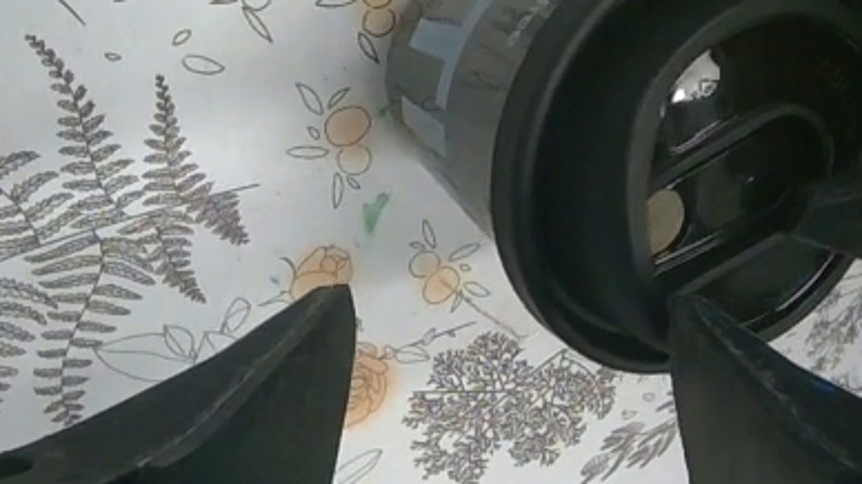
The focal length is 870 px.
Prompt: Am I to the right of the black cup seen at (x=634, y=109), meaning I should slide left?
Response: No

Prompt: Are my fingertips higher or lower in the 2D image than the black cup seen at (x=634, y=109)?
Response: Lower

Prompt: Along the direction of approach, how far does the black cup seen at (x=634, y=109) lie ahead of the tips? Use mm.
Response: 19 mm

